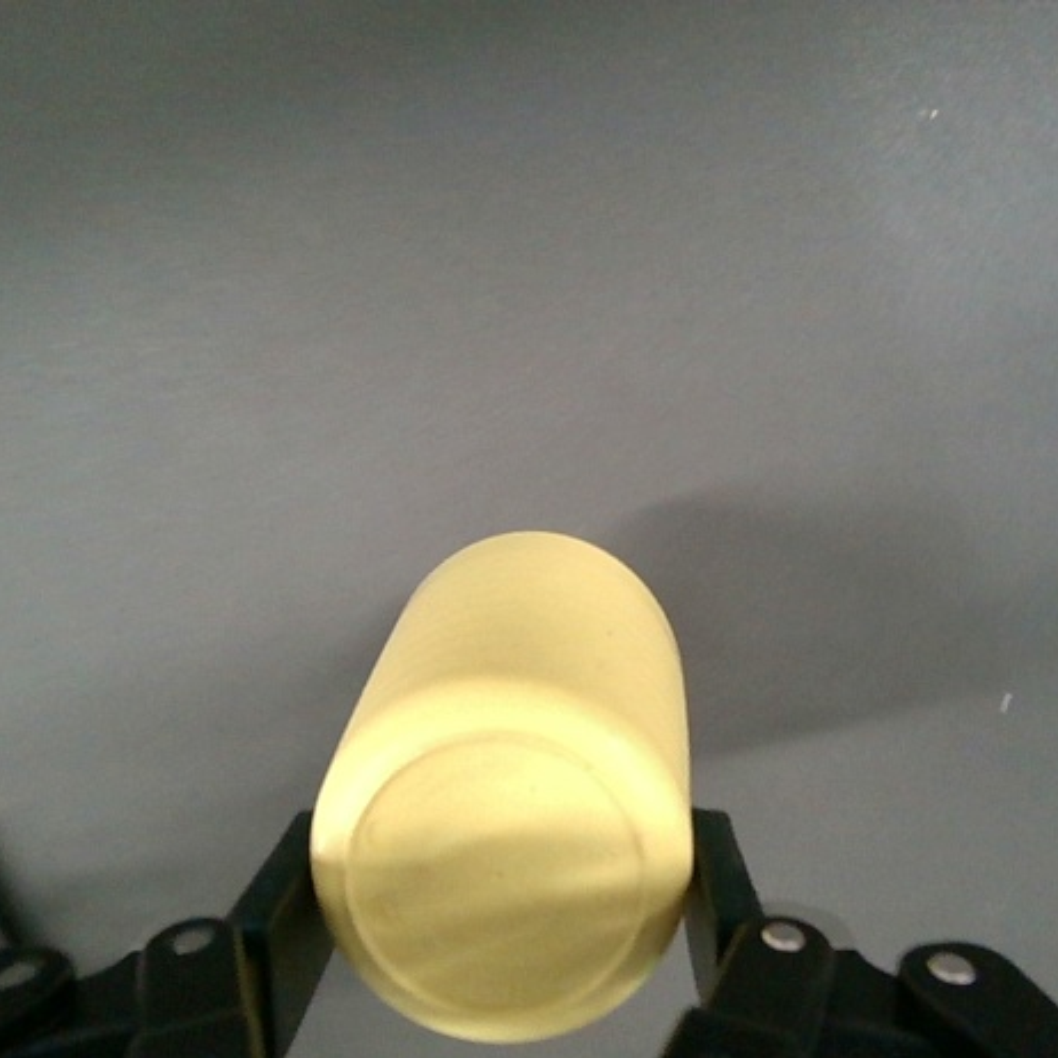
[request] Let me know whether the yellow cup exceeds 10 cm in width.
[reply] No.
